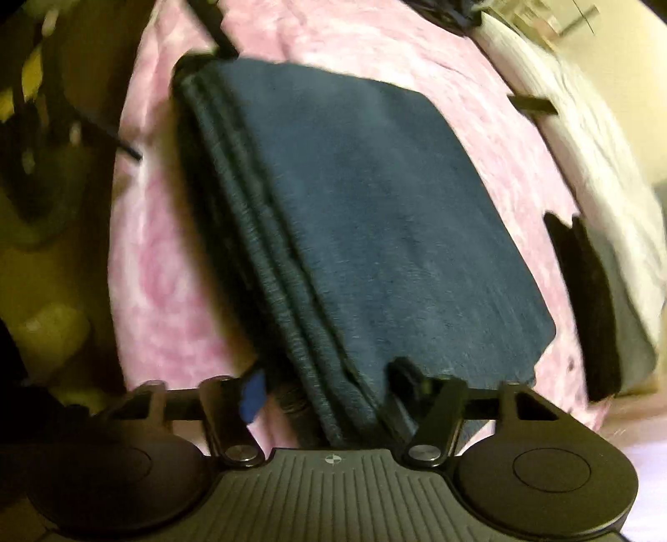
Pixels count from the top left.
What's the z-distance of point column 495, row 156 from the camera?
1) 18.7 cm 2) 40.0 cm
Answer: 2
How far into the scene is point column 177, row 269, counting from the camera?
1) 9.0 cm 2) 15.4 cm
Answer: 2
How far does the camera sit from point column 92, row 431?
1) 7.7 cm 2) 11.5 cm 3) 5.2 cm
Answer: 3
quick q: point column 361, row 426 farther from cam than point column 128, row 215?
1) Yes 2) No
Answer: 2
